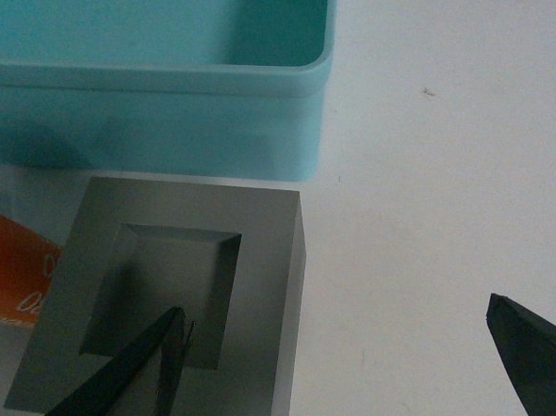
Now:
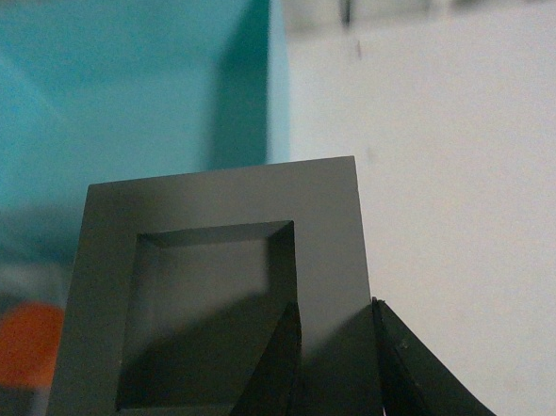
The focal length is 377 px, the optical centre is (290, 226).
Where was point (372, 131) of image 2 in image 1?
[434, 65]
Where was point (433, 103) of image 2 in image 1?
[512, 46]
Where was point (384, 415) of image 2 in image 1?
on the gripper
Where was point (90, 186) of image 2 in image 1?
moved
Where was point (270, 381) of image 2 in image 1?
on the gripper
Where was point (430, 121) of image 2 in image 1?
[505, 68]
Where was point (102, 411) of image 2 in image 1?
on the gripper
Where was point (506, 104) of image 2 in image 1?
out of view
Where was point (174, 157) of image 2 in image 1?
[184, 49]
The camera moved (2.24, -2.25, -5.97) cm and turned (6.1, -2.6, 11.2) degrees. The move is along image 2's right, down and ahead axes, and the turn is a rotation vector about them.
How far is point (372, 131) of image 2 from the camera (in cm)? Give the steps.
Same point in image 1: (434, 65)
Lens distortion: small
Corrected for the turn = (434, 65) rotated by (-6.1, 2.6, -11.2) degrees = (418, 83)
Shift in y = 83 − 131 = -48 px
Pixels from centre = 83 − 226 = -143 px
Depth = (focal length × move down − pixels from centre × move ahead) ÷ shift = (377 × (-2.25) − (-143) × (-5.97)) ÷ (-48) = (-848.25 − 853.71) ÷ (-48) = -1701.96 ÷ (-48) = 35.5 cm
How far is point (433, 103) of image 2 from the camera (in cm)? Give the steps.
Same point in image 1: (512, 46)
Lens distortion: small
Corrected for the turn = (512, 46) rotated by (-6.1, 2.6, -11.2) degrees = (489, 50)
Shift in x = 489 − 433 = 56 px
Pixels from centre = 489 − 290 = 199 px
Depth = (focal length × move right − pixels from centre × move ahead) ÷ shift = (377 × 2.24 − 199 × (-5.97)) ÷ 56 = (844.48 − (-1188.03)) ÷ 56 = 2032.51 ÷ 56 = 36.3 cm
